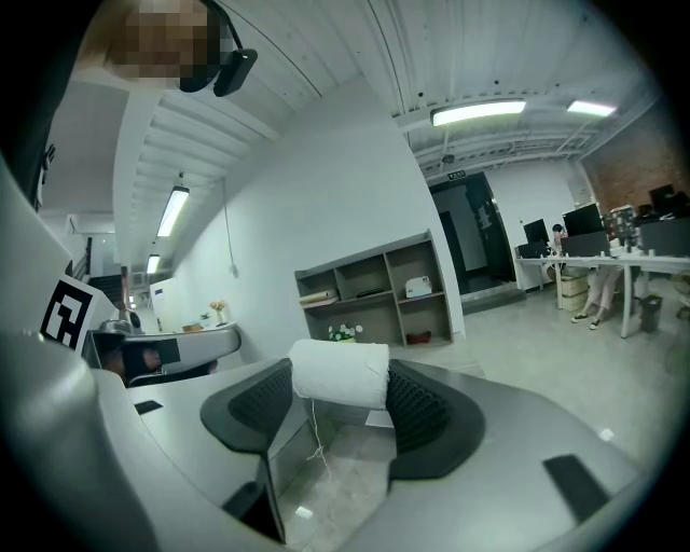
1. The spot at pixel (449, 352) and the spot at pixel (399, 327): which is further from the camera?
The spot at pixel (399, 327).
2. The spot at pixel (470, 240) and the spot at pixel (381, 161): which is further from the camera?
The spot at pixel (470, 240).
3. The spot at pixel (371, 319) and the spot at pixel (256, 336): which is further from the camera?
The spot at pixel (256, 336).
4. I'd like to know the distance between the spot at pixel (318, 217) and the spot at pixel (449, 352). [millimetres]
1116 mm.
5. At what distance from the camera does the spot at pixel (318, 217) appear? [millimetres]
1097 mm.
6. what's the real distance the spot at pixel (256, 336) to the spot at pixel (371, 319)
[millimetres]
1236 mm.
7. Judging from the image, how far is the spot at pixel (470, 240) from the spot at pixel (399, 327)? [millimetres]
3568 mm.
